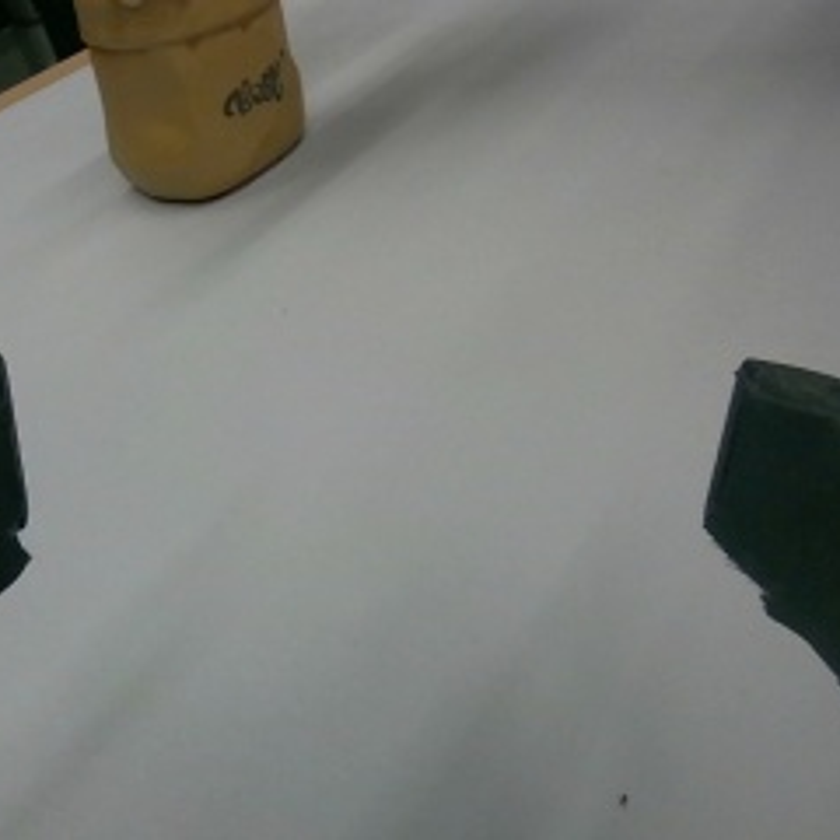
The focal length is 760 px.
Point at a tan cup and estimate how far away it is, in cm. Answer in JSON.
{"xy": [190, 57], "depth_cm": 27.1}
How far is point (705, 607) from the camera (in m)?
0.146
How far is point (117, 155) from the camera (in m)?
0.308
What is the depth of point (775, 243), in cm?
22.3
